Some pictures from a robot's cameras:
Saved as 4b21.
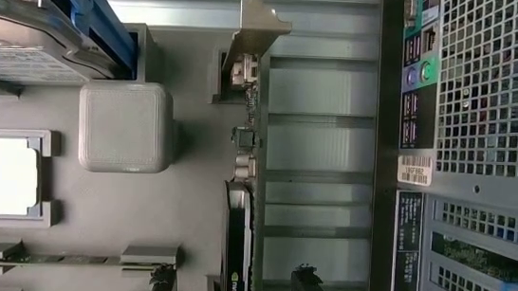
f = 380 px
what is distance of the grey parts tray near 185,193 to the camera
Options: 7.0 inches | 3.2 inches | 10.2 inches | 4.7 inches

10.2 inches

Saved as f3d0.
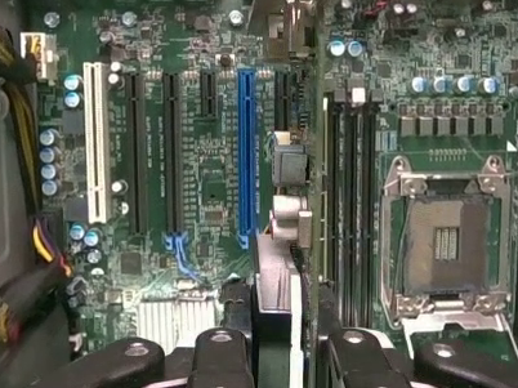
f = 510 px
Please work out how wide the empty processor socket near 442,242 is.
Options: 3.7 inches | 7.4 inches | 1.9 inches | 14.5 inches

1.9 inches

